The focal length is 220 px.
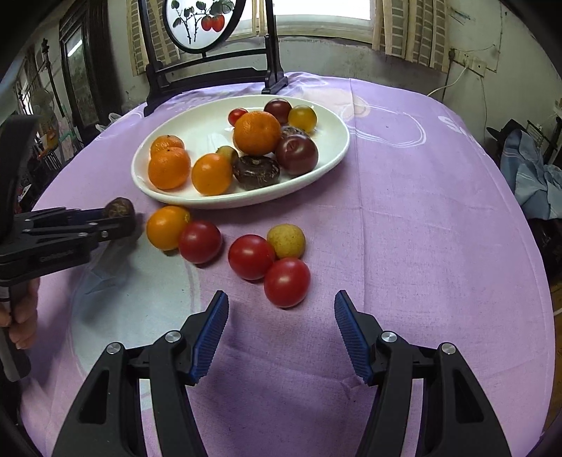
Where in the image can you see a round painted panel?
(202, 22)

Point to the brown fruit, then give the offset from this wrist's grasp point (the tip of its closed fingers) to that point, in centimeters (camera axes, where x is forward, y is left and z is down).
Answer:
(119, 211), offset (2.9, 15.1, -6.2)

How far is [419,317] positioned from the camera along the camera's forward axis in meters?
0.117

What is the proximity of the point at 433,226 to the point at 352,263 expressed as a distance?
0.295ft

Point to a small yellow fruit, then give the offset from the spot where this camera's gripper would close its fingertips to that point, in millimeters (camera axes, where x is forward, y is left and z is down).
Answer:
(286,241), offset (11, -2, -35)

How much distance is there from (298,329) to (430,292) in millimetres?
98

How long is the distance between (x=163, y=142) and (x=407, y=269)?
0.887 feet

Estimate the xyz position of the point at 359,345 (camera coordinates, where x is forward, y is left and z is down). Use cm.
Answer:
(7.6, -3.1, 4.3)

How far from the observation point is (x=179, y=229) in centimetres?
14.6

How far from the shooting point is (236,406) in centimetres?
9.6

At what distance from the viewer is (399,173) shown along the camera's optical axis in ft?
0.665

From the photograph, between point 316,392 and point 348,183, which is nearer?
point 316,392

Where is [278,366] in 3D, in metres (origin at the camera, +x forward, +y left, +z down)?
(0.111, 0.002, 0.074)

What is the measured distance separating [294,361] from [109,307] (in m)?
0.155

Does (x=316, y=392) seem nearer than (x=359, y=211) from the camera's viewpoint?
Yes

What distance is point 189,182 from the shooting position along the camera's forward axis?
201 millimetres

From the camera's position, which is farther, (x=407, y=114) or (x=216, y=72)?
(x=216, y=72)

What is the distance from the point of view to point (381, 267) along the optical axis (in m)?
0.143

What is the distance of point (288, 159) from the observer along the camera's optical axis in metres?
0.176

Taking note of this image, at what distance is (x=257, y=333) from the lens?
0.407 ft
